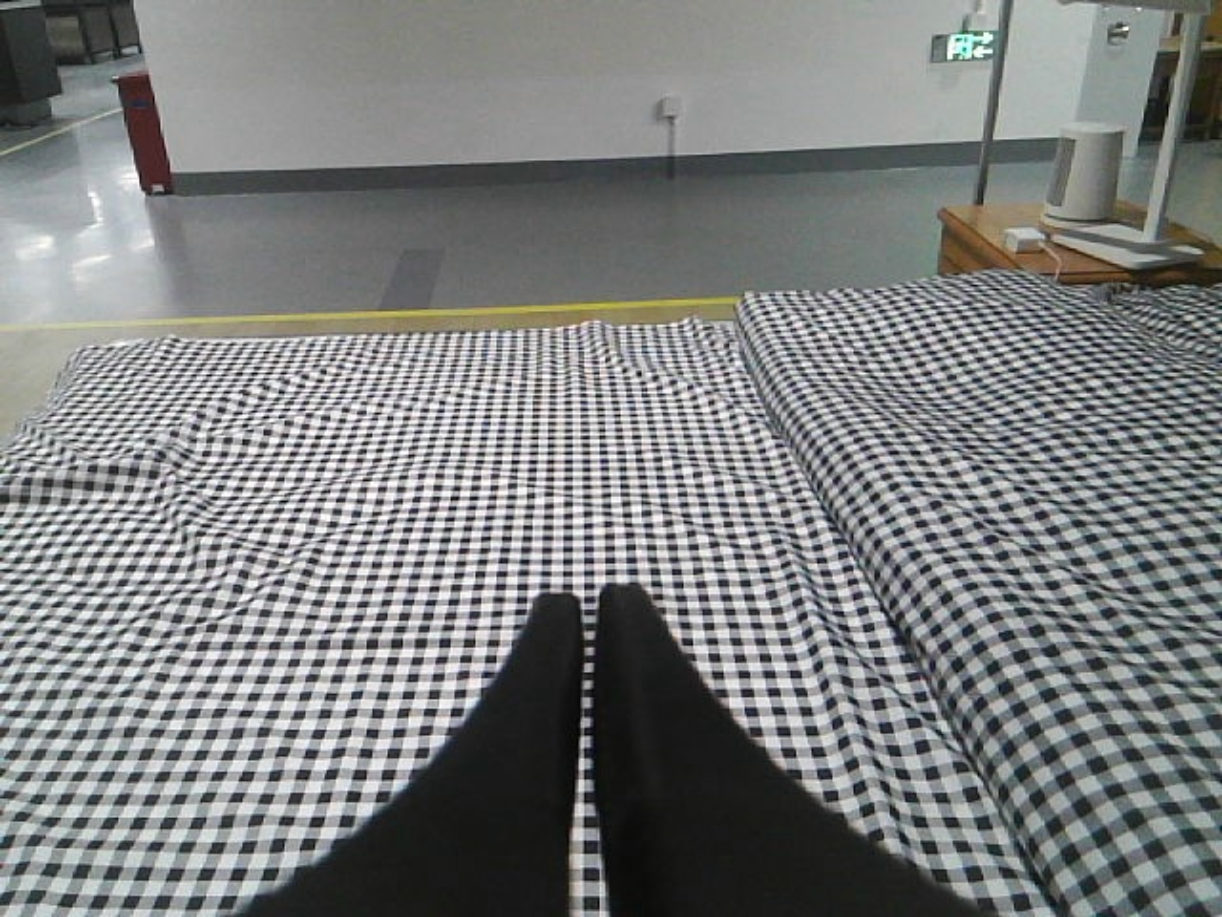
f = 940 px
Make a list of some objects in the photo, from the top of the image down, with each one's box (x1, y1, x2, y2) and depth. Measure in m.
- white cylindrical device: [1044, 122, 1125, 222], 1.832 m
- wooden table: [938, 203, 1222, 287], 1.895 m
- checkered tablecloth: [739, 273, 1222, 917], 0.894 m
- checkered tablecloth: [0, 321, 1048, 915], 0.884 m

